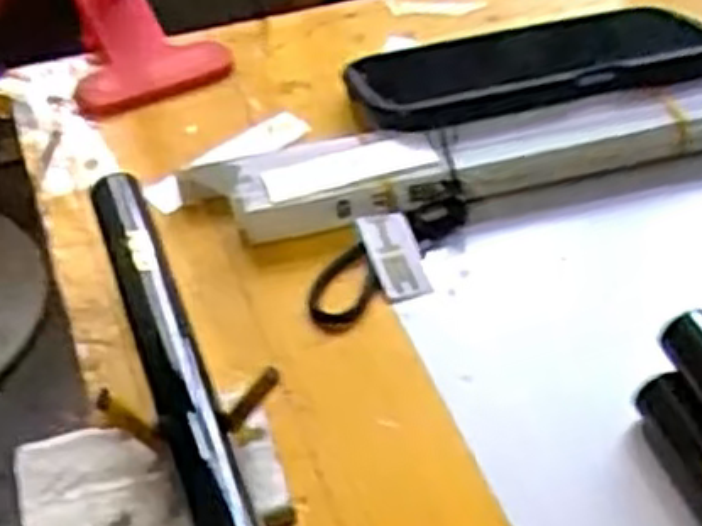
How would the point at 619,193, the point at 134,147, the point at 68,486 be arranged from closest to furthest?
1. the point at 68,486
2. the point at 619,193
3. the point at 134,147

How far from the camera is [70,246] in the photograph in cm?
45.0

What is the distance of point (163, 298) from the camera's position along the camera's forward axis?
379mm

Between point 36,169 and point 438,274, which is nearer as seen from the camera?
point 438,274

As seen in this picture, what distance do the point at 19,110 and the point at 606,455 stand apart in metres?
0.30

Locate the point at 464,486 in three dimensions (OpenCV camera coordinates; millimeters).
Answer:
(37, 73, 358)

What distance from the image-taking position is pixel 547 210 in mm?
456

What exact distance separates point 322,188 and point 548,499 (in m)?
0.16

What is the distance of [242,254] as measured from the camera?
0.44 meters

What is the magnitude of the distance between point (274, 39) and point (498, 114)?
135 millimetres

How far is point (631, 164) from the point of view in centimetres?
46.4

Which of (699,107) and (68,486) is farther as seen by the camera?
(699,107)

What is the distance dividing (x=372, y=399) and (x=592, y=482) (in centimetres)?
8.1

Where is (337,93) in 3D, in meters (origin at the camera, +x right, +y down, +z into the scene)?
(-0.006, -0.078, 0.513)

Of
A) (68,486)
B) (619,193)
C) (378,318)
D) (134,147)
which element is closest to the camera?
(68,486)

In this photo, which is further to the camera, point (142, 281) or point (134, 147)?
point (134, 147)

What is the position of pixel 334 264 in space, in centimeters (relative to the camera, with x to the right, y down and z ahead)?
(-0.6, 0.1, 43.5)

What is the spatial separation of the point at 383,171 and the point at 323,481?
0.14 m

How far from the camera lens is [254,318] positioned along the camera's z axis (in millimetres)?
418

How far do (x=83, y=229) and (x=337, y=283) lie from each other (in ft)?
0.36

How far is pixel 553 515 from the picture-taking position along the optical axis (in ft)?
1.16

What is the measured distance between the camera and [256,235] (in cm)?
44.5

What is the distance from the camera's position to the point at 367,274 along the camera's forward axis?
0.43 meters
